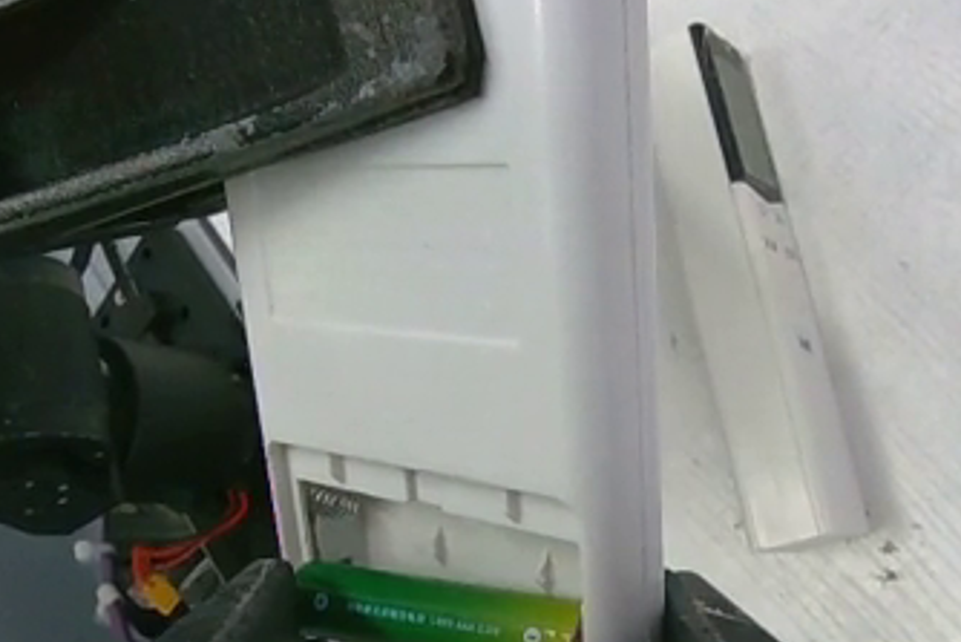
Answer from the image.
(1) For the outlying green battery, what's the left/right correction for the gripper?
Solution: 4 millimeters to the left
